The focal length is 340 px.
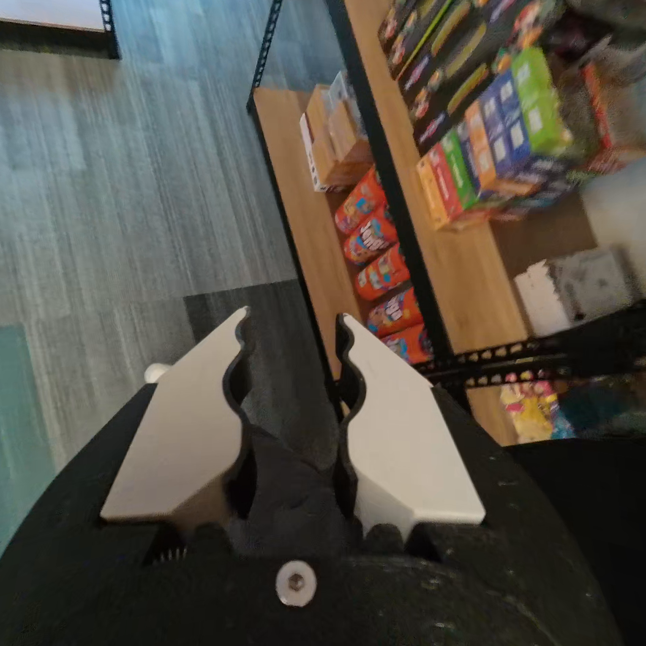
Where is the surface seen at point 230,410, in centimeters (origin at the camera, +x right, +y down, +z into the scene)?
(-2.4, 2.2, 8.3)

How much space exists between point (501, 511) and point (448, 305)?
0.73 metres

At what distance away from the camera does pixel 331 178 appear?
1334 mm

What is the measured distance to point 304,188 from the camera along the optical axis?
1.39 m

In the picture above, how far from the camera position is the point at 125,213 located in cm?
116.1

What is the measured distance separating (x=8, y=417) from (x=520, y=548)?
125.6 centimetres

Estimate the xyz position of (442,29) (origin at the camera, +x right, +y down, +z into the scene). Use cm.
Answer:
(22.4, -56.3, 73.0)

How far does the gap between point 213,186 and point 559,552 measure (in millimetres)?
1458

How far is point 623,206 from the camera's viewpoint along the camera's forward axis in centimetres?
97.2

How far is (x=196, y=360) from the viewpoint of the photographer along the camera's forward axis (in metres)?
0.10

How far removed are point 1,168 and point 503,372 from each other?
1.51m

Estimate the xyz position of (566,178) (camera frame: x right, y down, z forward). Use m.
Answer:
(0.463, -0.273, 0.718)

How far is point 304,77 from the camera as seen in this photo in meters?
1.65

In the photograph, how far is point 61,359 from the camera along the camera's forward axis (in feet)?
3.18

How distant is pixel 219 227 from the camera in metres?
1.29

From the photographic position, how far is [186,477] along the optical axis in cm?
6.5

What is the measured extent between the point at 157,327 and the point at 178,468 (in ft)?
3.83

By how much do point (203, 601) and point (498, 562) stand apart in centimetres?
4.7
